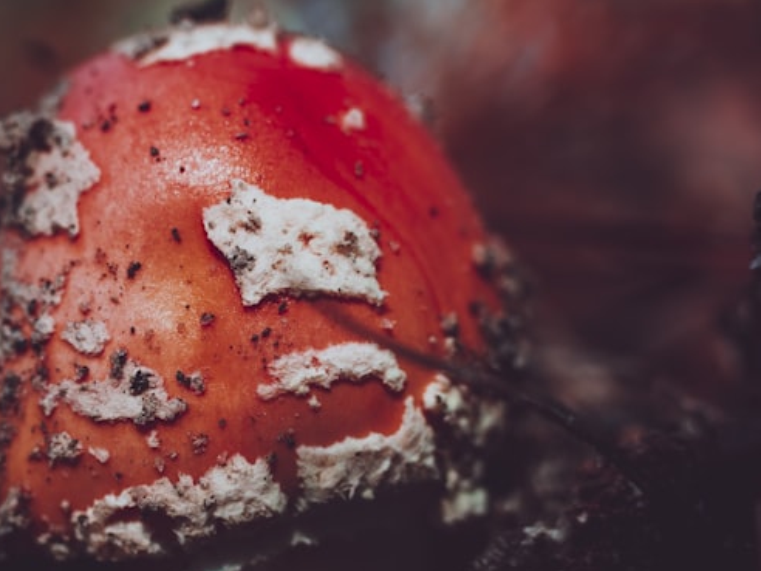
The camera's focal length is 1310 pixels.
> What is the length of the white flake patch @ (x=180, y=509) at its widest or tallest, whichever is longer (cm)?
2.1
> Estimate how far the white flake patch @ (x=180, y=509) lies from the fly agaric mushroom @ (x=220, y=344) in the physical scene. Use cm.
1.7
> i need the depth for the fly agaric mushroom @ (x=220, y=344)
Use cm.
13.0
